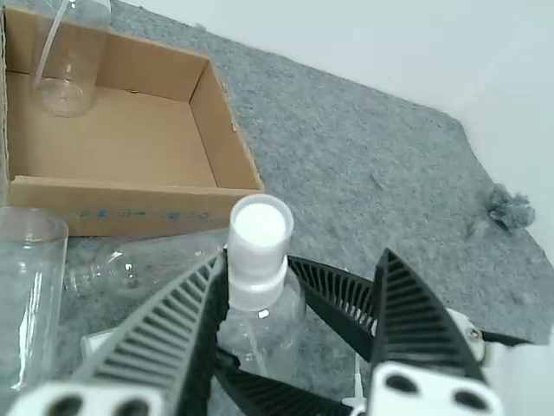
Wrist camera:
- what depth is point (434, 102) at
- 81.6 cm
- From the camera, how far is point (486, 141)?
- 80.5 cm
- please estimate depth for point (325, 342)
- 35.1 cm
